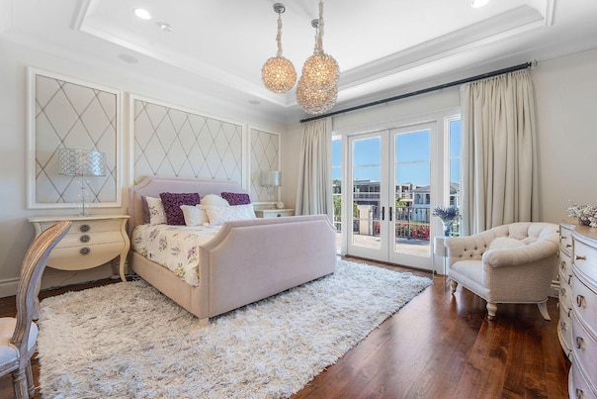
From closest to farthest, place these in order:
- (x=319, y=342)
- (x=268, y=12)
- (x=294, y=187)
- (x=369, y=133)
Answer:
(x=319, y=342) → (x=268, y=12) → (x=369, y=133) → (x=294, y=187)

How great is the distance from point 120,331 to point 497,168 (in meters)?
4.05

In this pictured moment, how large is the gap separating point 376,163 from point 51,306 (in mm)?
4327

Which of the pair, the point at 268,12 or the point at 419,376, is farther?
the point at 268,12

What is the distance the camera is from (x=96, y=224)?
2989 millimetres

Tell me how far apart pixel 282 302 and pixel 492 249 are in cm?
199

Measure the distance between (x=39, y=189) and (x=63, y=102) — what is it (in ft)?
3.33

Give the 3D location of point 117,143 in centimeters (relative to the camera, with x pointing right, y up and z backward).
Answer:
(-233, 72, -346)

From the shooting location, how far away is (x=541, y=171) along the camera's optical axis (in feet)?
9.81

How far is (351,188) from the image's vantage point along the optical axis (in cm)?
474

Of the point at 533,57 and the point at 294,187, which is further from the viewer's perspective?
the point at 294,187

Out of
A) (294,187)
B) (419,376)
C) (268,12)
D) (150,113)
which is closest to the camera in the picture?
(419,376)

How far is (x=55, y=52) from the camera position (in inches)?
118

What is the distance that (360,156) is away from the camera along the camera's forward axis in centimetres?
463

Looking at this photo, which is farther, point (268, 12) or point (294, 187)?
point (294, 187)

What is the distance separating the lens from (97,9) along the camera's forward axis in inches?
99.4

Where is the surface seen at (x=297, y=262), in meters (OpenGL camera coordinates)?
(-0.02, -0.68, -2.90)

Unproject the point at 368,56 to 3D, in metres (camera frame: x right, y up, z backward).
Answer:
(0.89, 1.83, -3.45)

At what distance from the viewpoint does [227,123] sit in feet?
15.2

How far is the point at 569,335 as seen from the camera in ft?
5.47

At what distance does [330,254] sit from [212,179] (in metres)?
2.31

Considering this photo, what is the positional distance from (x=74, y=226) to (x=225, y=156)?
7.62 ft

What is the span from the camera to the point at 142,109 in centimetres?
367
